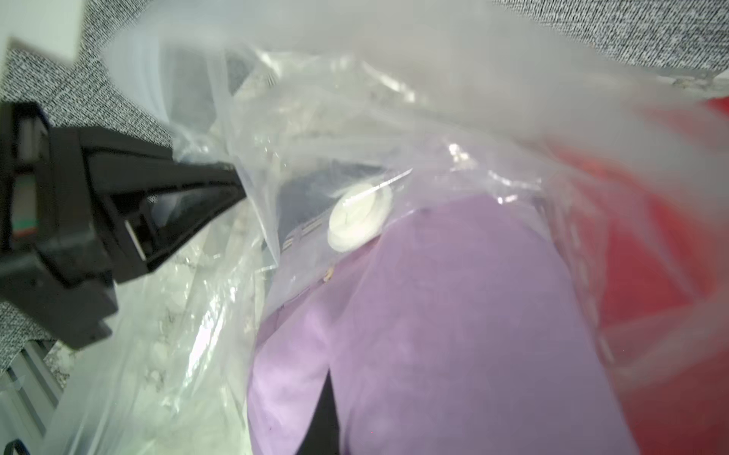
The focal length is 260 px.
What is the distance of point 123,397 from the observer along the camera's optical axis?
357 mm

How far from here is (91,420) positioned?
0.355 metres

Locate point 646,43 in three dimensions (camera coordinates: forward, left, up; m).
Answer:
(0.321, -0.368, 0.210)

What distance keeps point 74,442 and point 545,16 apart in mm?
844

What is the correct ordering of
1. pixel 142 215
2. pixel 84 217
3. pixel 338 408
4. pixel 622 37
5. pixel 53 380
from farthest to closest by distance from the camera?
pixel 53 380 > pixel 622 37 > pixel 142 215 > pixel 84 217 > pixel 338 408

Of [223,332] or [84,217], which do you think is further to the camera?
[223,332]

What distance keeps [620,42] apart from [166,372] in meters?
0.740

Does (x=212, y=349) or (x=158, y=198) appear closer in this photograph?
(x=158, y=198)

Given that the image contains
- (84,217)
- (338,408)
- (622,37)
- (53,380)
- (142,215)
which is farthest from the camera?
(53,380)

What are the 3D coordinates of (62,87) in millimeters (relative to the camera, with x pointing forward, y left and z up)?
(416, 480, 204)

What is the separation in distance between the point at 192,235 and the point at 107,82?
20.50 inches

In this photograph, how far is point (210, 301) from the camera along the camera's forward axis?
0.386m

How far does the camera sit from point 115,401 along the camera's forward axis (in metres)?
0.358

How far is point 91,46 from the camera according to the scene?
0.430m

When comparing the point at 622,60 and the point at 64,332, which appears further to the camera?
the point at 622,60

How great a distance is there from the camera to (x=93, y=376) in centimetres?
38.4

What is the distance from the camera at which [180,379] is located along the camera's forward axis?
1.134 feet

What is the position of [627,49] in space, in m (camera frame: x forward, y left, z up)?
(0.333, -0.356, 0.209)

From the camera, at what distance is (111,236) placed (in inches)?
4.71

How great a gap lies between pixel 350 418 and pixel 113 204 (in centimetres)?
13.3

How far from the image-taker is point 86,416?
14.17 inches

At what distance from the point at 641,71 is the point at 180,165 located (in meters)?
0.535

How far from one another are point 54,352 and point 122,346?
0.469 ft
